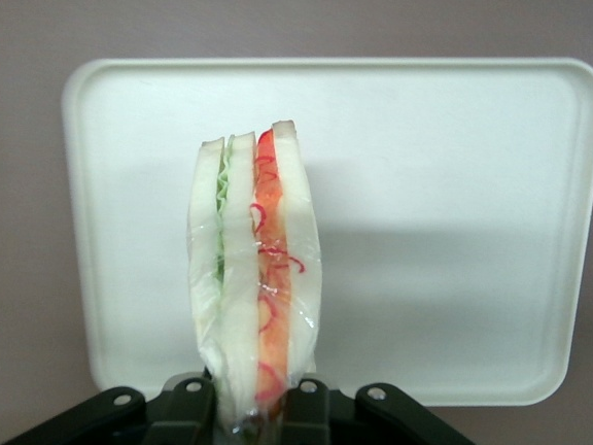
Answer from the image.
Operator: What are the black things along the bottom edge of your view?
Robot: your gripper's fingers
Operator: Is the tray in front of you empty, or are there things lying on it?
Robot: The tray looks empty, with nothing resting on it apart from shadows.
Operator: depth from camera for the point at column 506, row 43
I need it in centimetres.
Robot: 28.5 cm
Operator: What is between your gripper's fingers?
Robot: a wrapped sandwich
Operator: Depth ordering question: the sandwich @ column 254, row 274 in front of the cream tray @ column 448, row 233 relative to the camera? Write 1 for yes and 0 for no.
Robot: 1
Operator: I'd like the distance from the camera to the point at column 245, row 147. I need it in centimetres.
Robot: 17.6 cm
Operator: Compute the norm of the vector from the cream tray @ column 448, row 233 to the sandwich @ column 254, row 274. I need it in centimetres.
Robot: 21.6 cm
